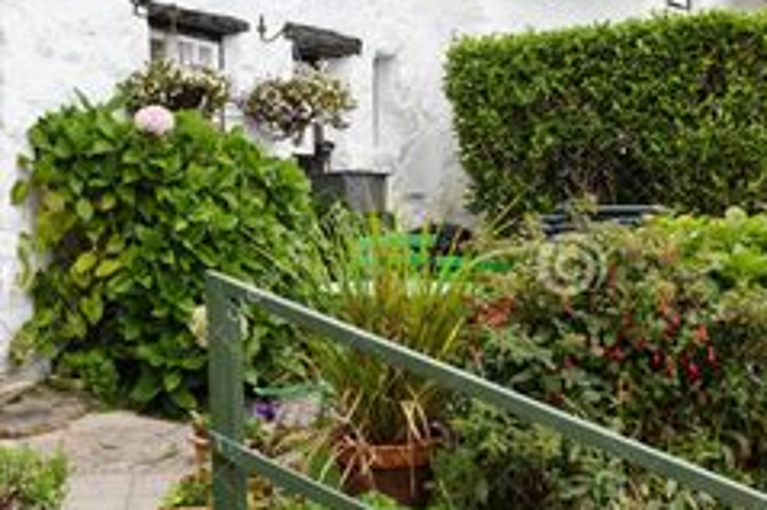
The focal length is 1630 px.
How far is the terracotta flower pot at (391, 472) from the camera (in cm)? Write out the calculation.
Edge pixels: (337, 459), (432, 459)
True span ≈ 33.4 cm
Apparent span = 432 - 337 = 95 px
Depth = focal length * true span / apparent span = 1630 * 33.4 / 95 = 573.1 cm
